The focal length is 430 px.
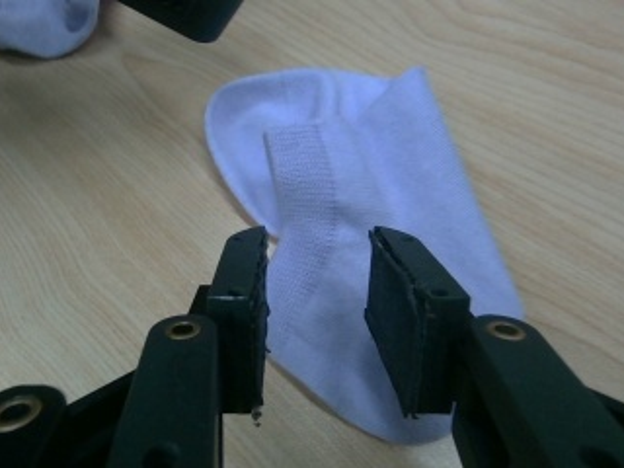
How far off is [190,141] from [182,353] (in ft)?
0.395

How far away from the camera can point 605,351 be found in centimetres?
12.6

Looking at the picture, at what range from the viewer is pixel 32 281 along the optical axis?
13.8 cm

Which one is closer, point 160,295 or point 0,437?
point 0,437

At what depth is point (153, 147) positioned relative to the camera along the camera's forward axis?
0.163 m

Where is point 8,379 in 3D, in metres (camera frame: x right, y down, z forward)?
(-0.093, 0.044, 0.123)

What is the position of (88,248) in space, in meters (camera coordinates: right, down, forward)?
(-0.078, 0.005, 0.143)

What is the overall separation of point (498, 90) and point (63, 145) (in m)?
0.176

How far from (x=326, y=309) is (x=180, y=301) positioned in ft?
0.154

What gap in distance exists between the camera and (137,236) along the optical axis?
14.5cm

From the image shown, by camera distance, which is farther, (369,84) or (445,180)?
(369,84)

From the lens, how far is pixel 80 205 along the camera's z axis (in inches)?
5.95

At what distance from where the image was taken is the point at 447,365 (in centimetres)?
7.5

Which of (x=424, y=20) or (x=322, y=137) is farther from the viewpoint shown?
(x=424, y=20)

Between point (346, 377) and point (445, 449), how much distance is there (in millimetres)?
30

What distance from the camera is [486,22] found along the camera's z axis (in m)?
0.192

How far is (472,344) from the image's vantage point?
0.069 metres

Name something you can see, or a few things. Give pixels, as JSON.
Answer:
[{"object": "ribbed cuff band", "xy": [307, 223]}]
